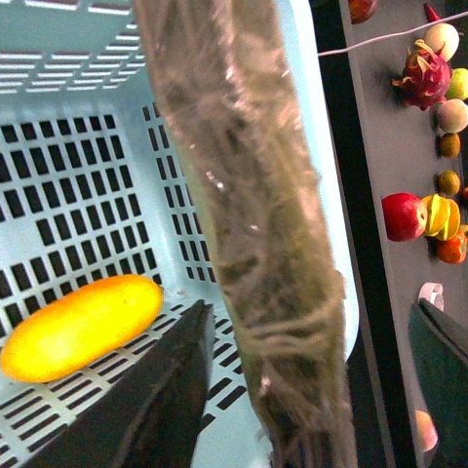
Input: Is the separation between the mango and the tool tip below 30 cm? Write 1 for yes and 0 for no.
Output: 1
